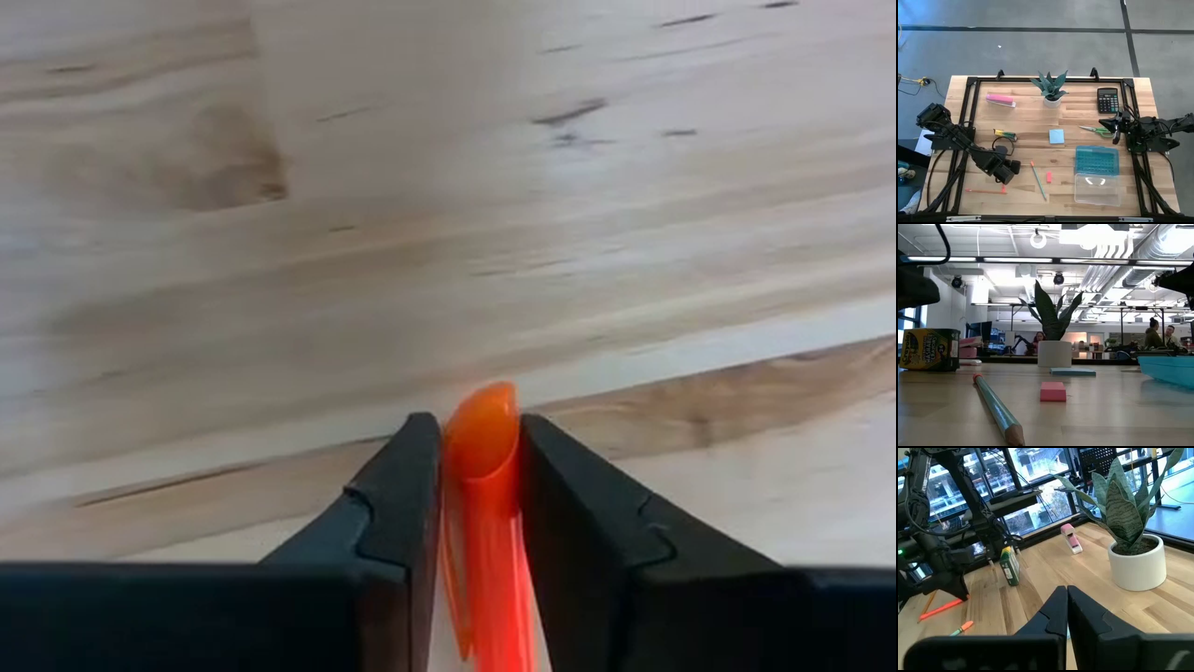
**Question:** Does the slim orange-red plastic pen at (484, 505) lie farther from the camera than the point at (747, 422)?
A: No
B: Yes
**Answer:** A

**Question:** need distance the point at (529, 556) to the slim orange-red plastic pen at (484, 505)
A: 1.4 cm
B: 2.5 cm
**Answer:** A

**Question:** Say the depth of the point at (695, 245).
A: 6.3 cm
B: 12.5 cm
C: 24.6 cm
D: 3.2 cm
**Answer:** B

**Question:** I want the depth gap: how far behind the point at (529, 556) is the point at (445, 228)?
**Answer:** 2.3 cm

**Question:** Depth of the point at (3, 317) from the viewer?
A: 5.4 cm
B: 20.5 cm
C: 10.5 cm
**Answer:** C

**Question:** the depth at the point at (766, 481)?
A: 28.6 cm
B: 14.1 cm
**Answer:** B

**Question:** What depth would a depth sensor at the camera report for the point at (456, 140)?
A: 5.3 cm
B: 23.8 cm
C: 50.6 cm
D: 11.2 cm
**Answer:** D

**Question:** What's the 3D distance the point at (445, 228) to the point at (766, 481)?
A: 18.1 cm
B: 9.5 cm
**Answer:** B

